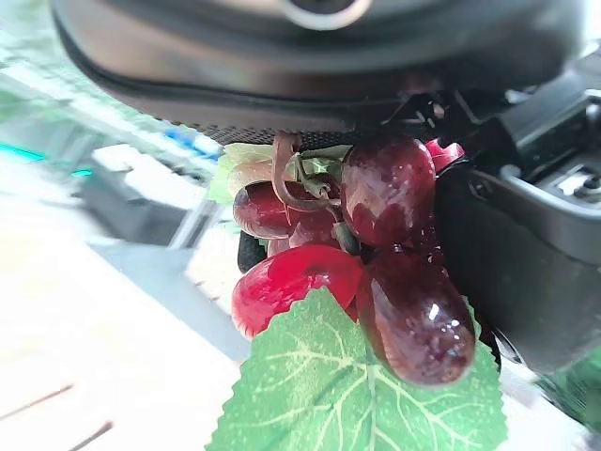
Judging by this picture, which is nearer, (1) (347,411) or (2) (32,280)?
(1) (347,411)

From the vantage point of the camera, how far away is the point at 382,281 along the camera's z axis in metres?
0.070

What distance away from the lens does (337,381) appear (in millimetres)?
70

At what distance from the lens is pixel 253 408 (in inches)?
2.68

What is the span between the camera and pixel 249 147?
91 millimetres

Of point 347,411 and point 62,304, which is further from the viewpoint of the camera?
point 62,304

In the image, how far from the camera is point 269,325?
2.79 inches

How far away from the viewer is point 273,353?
70 millimetres

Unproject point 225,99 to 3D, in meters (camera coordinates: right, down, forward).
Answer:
(-0.018, -0.027, 0.057)

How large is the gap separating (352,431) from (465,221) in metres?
0.056

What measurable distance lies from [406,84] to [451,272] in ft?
0.157

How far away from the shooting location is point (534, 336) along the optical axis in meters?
0.065

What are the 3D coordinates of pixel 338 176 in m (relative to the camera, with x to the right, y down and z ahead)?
(0.007, -0.017, 0.086)

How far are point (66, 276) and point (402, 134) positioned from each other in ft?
1.556

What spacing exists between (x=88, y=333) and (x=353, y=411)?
1.381 feet

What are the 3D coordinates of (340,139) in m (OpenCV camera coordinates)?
(0.007, -0.025, 0.077)

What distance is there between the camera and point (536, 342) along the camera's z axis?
0.065 meters

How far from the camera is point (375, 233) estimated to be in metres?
0.073

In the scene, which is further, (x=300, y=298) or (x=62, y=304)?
(x=62, y=304)

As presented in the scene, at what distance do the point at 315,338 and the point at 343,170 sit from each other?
0.044m

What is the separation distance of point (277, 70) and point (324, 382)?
6.7 cm
